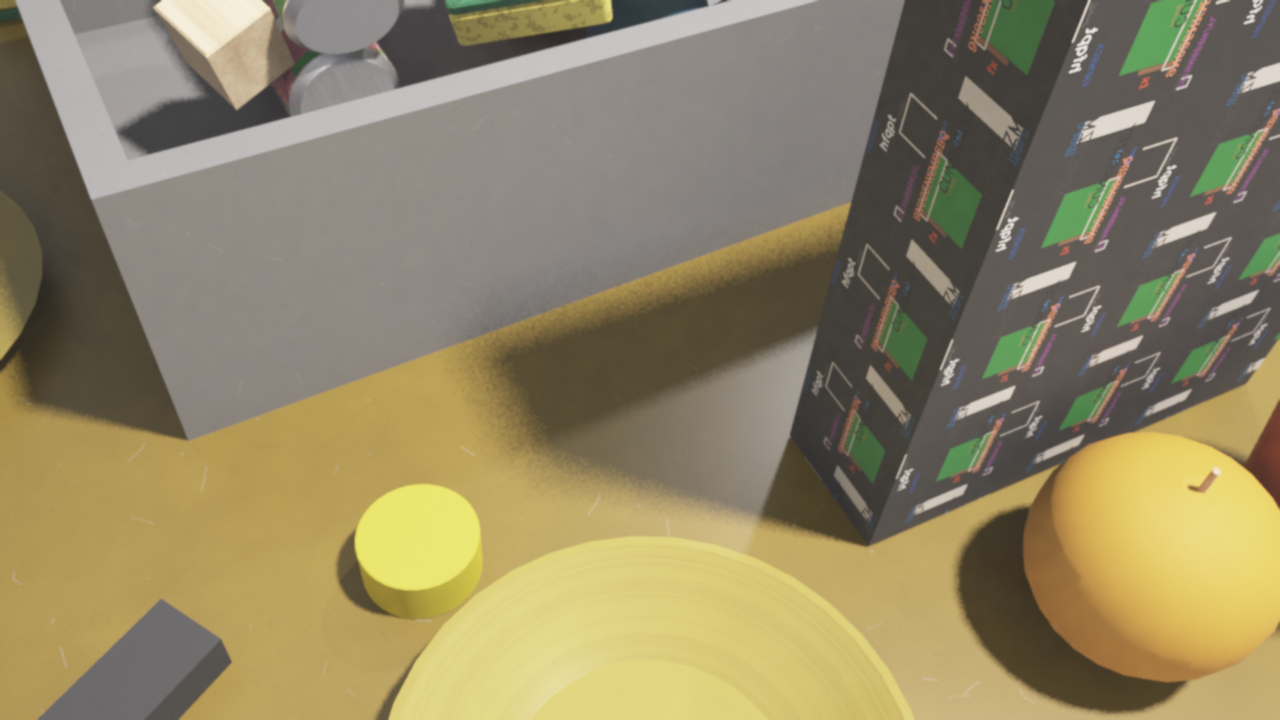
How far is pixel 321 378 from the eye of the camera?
1.439ft

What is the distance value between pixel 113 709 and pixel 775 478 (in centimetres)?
23.8

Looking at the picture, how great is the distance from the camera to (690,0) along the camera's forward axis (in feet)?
1.681

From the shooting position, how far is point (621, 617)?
1.233 feet

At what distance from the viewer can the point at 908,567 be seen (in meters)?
0.408

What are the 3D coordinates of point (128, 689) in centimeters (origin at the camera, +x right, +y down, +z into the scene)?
(-15.7, 10.1, 34.3)

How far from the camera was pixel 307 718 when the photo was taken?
35.8 centimetres

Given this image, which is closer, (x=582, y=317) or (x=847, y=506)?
(x=847, y=506)

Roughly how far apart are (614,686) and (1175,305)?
0.753ft

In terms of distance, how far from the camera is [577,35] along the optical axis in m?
0.614

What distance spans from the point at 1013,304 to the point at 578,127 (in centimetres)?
17.3

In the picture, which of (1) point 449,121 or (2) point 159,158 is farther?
(1) point 449,121

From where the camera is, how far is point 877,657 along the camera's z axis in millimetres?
357

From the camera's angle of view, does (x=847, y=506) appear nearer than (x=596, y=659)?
No

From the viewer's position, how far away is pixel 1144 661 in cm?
34.8

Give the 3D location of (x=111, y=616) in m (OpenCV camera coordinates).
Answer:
(-0.178, 0.086, 0.376)

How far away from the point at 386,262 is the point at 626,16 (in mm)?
190
